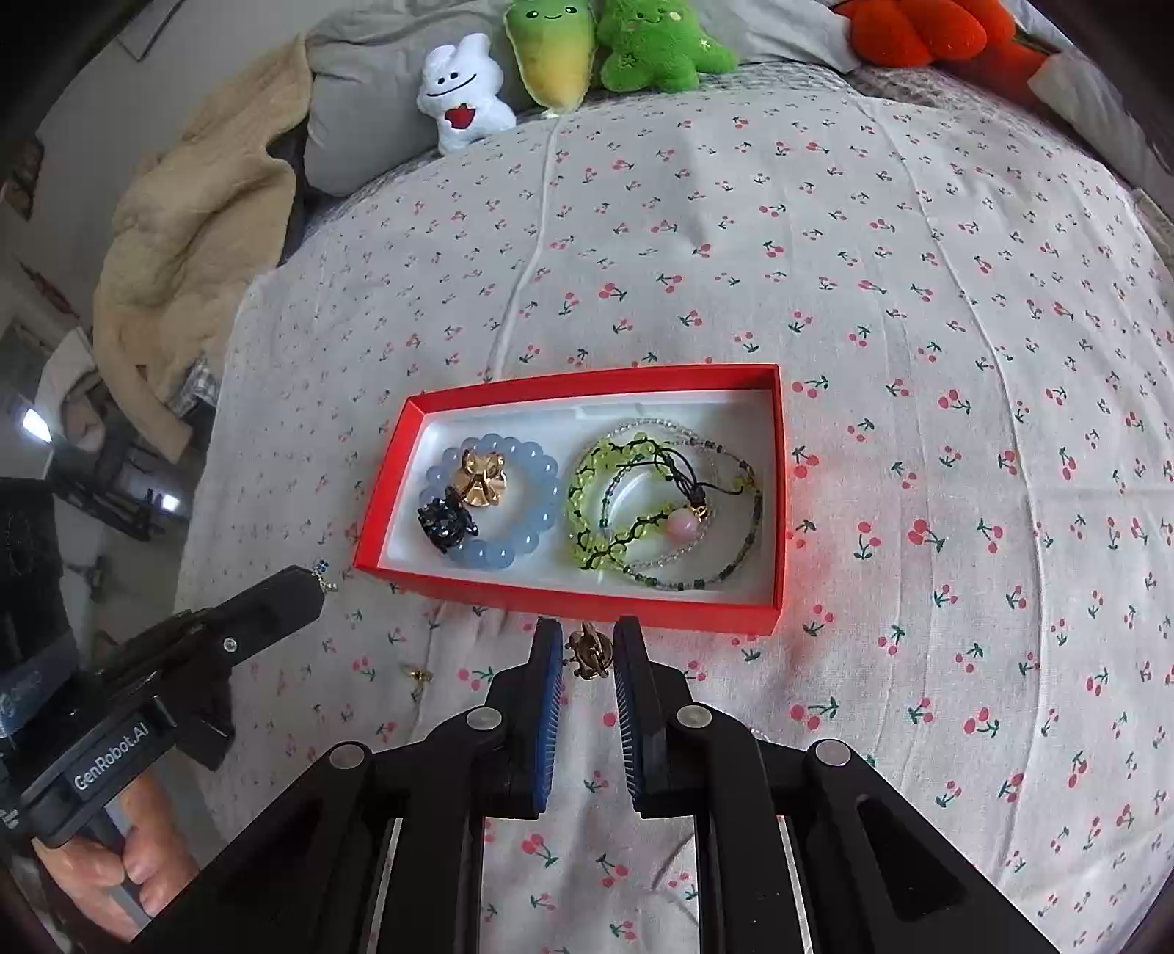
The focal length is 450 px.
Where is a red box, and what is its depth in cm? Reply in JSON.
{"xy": [658, 610], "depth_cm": 15.0}
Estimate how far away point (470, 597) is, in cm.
19.2
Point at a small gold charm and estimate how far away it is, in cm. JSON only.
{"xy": [478, 478], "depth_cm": 19.2}
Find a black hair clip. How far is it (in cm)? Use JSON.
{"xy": [446, 521], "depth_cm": 17.8}
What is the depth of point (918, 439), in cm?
17.0
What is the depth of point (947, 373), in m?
0.17
